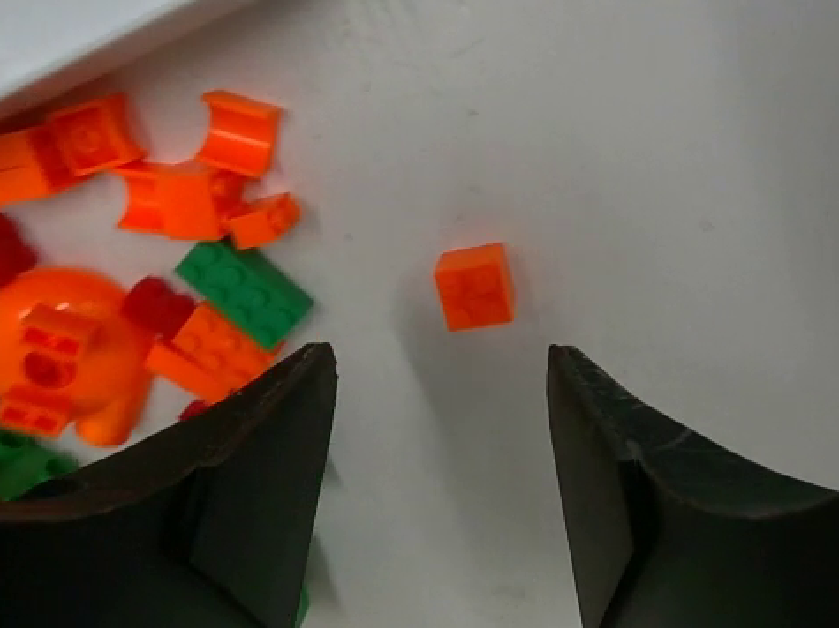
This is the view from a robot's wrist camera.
In the real world, the longest dimension of the green lego at pixel [242, 284] is about 3.0 cm.
Width-wise, the green lego at pixel [242, 284] comes in at 1.8 cm.
Along the camera's viewing axis, the green lego at pixel [242, 284] is 17.1 cm out.
